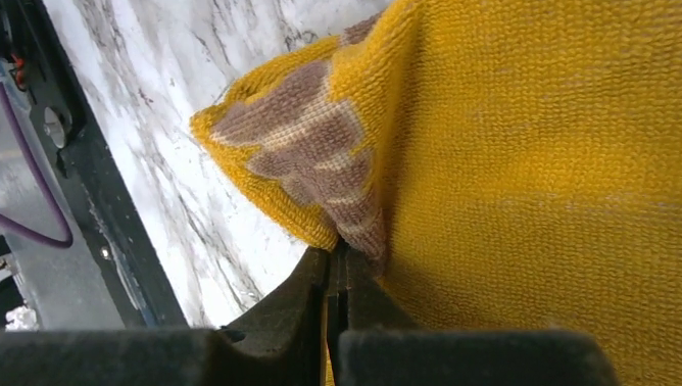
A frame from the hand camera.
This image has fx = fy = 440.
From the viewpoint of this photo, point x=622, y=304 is 95 mm away.
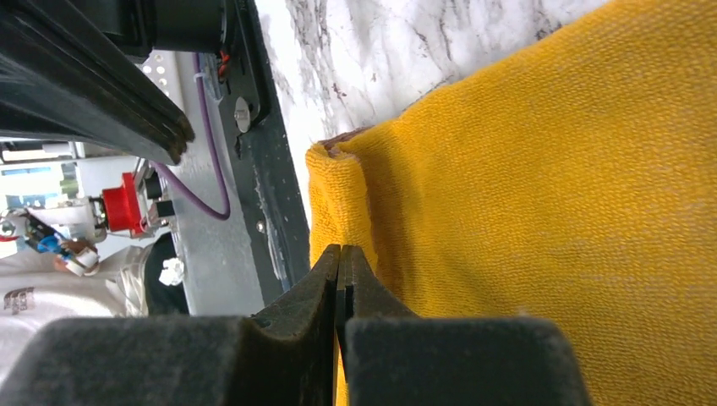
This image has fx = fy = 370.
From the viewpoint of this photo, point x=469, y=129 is 129 mm away.
